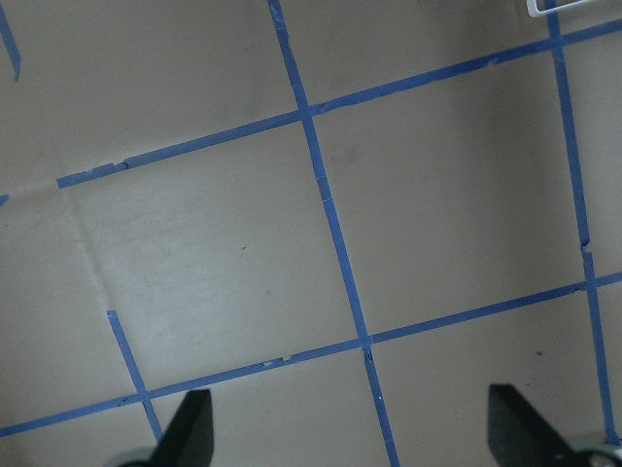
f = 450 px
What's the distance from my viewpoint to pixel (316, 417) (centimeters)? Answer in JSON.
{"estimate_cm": 49.7}
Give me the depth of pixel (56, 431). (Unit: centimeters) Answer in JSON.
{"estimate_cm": 50.2}
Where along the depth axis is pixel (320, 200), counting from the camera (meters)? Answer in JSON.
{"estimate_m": 0.443}
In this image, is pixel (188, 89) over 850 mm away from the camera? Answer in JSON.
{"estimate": false}
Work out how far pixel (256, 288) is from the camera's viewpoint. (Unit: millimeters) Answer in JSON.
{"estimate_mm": 464}
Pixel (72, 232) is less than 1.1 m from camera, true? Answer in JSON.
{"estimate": true}
